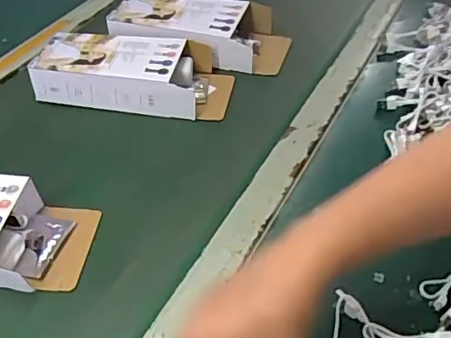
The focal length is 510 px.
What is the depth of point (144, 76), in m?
0.65
